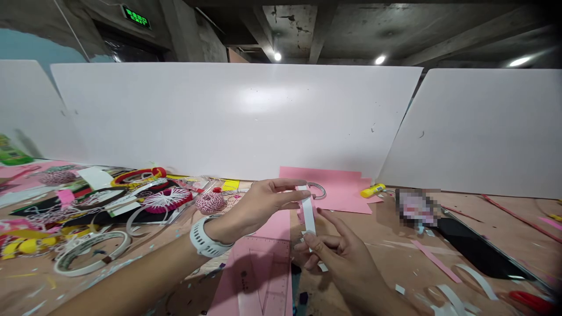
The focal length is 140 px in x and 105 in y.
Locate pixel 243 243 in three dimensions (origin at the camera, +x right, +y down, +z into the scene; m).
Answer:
(-0.095, 0.255, 0.308)

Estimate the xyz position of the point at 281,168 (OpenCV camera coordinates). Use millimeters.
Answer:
(-15, 54, 526)

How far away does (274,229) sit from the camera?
346 millimetres

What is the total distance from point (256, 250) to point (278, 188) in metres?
0.190

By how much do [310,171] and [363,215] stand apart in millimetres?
241

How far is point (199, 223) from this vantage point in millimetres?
192

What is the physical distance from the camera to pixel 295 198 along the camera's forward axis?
8.63 inches

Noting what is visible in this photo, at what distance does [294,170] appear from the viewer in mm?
528

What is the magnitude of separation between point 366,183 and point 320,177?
180mm

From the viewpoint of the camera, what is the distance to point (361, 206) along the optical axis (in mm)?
444

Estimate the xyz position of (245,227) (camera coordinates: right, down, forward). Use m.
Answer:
(-0.055, 0.125, 0.185)

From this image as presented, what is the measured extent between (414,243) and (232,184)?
1.851 feet

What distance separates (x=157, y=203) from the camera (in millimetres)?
380

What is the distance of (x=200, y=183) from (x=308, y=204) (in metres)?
0.444

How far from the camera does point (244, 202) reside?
196mm

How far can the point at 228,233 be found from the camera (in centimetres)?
18.0

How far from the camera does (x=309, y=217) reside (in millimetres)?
226
